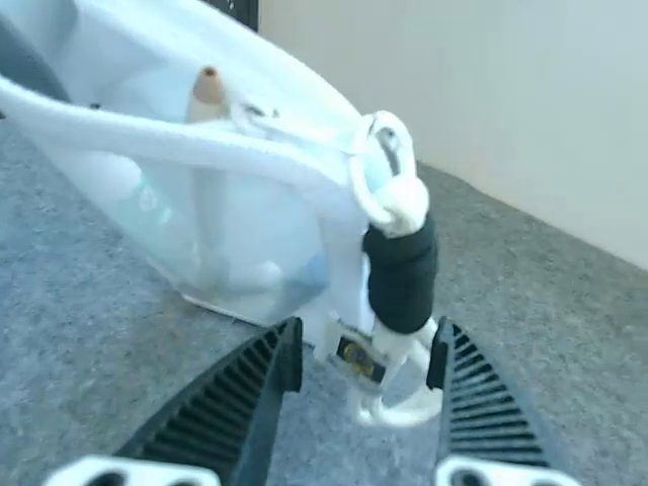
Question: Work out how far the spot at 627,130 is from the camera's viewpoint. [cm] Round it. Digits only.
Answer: 36

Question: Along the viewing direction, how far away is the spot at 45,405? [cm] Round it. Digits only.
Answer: 22

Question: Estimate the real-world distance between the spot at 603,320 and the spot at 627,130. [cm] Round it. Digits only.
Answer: 16

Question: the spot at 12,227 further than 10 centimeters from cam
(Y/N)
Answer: Y

